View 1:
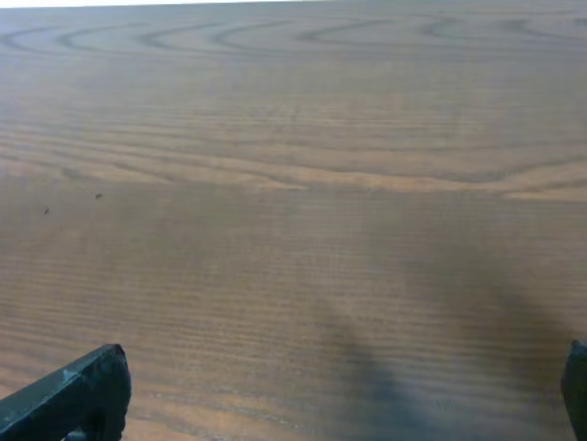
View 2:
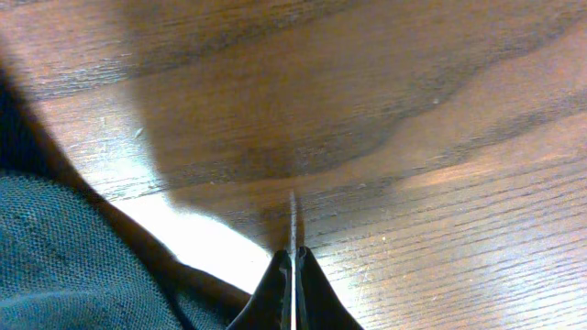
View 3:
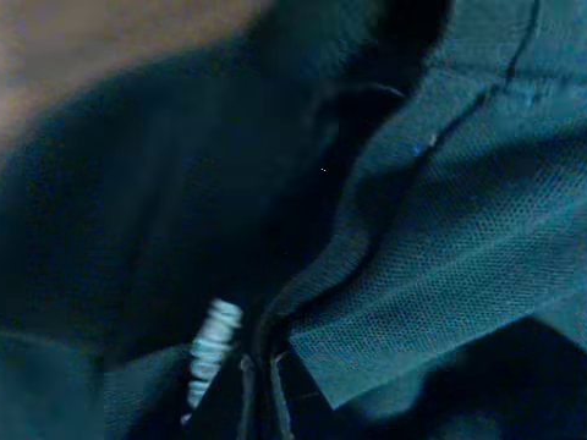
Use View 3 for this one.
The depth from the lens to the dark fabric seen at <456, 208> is 0.104 meters.
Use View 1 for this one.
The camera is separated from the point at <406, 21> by 0.490 meters.
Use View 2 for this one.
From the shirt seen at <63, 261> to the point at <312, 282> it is 0.071 meters.
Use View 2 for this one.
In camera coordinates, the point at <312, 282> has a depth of 0.070 meters.
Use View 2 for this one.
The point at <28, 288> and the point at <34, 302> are 0.008 meters apart.
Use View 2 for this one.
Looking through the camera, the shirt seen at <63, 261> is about 0.083 meters away.
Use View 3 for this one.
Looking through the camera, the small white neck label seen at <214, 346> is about 0.104 meters away.
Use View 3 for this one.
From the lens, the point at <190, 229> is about 0.106 meters away.
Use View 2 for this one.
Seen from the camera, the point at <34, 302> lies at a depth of 0.091 meters.
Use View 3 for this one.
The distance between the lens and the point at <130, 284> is 0.108 meters.
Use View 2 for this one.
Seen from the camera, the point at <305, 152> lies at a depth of 0.082 meters.
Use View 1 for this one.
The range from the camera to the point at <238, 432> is 0.216 meters.
